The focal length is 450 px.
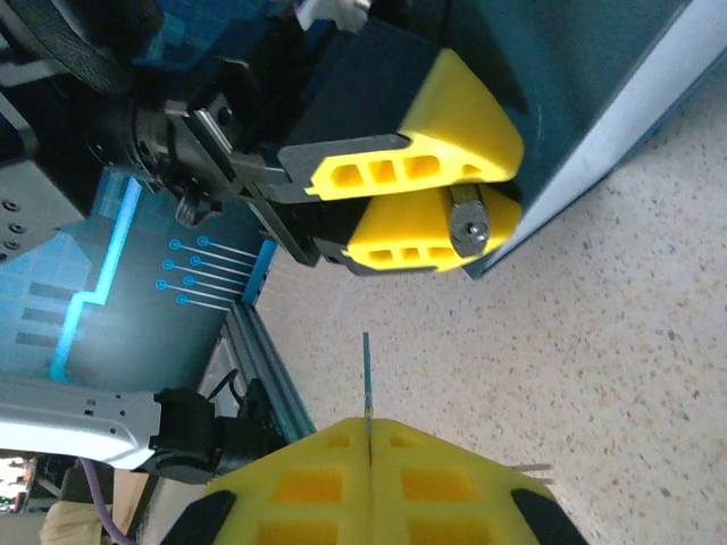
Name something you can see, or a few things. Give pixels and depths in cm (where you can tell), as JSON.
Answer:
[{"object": "key", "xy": [367, 375]}, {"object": "little grey padlock", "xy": [468, 224], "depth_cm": 14.5}]

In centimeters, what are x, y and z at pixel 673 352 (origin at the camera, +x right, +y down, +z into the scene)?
(15.3, 3.7, 21.8)

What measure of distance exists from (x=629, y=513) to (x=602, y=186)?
0.595ft

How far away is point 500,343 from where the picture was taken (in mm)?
305

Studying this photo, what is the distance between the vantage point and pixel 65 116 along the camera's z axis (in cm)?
19.4

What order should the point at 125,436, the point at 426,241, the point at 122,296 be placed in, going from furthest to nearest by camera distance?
the point at 122,296
the point at 125,436
the point at 426,241

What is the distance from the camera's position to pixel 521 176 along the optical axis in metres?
0.155

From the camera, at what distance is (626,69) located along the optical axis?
0.111 metres

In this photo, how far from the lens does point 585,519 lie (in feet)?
0.760

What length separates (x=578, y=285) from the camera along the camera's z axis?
0.269 meters

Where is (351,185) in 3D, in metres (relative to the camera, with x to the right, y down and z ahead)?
(-0.004, -0.029, 0.141)

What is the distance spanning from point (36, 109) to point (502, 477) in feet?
0.709

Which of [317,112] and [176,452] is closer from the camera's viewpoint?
[317,112]

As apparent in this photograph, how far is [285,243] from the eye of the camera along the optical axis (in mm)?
184

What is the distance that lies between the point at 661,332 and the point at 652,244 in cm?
4.8

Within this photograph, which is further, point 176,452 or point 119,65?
point 176,452

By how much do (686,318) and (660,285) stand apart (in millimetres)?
21

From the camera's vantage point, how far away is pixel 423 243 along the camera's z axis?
0.163 m
